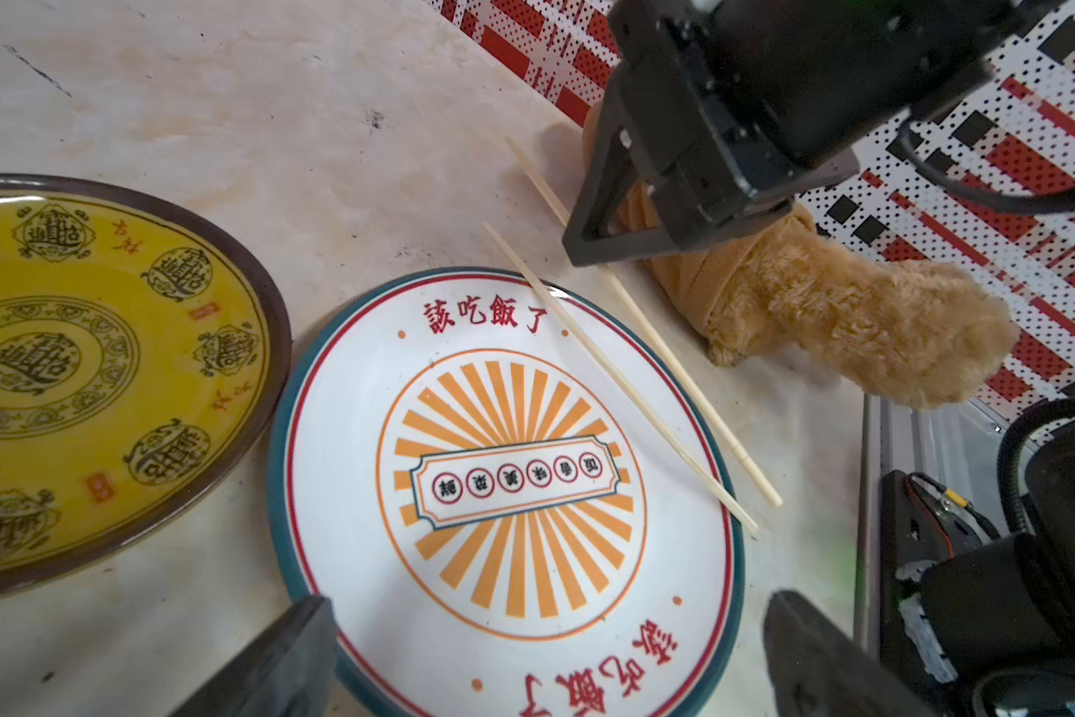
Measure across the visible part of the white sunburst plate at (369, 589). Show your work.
Real size ≈ 18.5 cm
Edge pixels: (291, 385), (724, 668)
Apparent size = sqrt((724 - 291)^2 + (668 - 385)^2) = 517 px
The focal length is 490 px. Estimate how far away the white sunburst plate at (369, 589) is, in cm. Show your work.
Distance from the camera = focal length * real size / apparent size = 490 * 18.5 / 517 = 17.5 cm
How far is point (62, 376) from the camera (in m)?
0.167
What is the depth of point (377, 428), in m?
0.199
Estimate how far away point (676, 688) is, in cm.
17.4
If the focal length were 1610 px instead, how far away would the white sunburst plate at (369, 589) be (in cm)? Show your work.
Distance from the camera = focal length * real size / apparent size = 1610 * 18.5 / 517 = 57.6 cm
